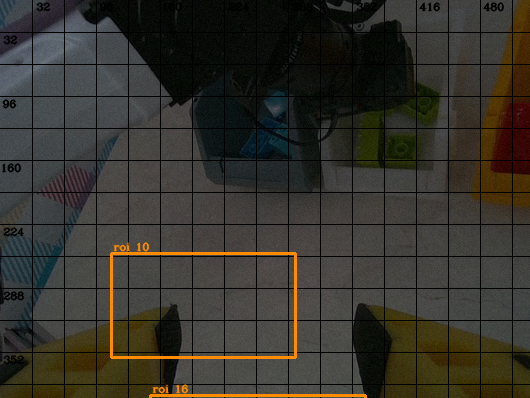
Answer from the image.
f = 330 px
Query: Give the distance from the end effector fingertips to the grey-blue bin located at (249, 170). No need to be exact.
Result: 0.32 m.
